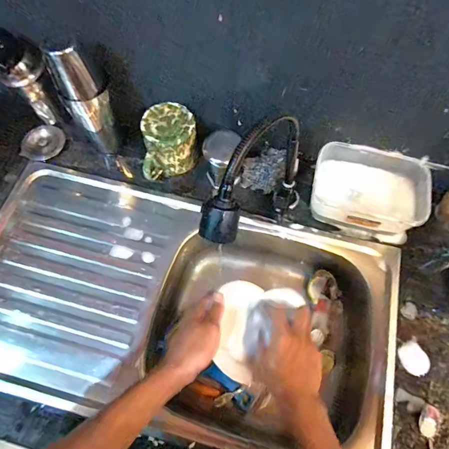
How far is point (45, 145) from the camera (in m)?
0.707
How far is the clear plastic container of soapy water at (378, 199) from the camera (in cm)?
63.9
